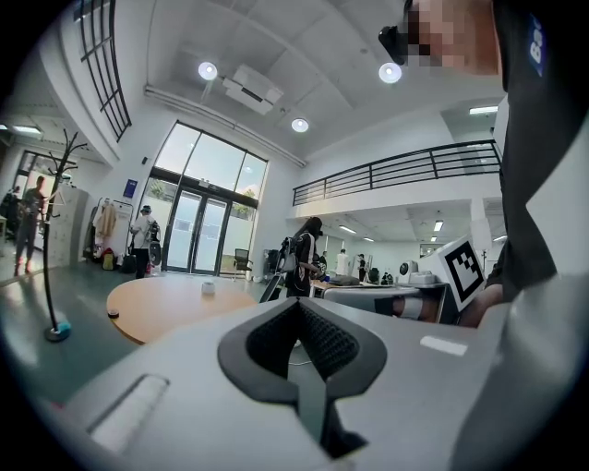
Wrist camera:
- distance from the point at (325, 108) to the tape roll at pixel (209, 287)? Use m.
- approximately 5.18 m
- Please report how much more distance separates the camera from the point at (260, 200) than from the tape roll at pixel (209, 287). Use m.
- approximately 3.52 m
- What distance separates the point at (193, 148) from the camera? Use m.
- approximately 3.18 m
- Could you tell me how far apart the point at (260, 200) and the point at (246, 201) really are? Use m.
- approximately 0.48 m
- From the point at (193, 148), how far is the point at (227, 139)? Use m.
- approximately 1.13 m
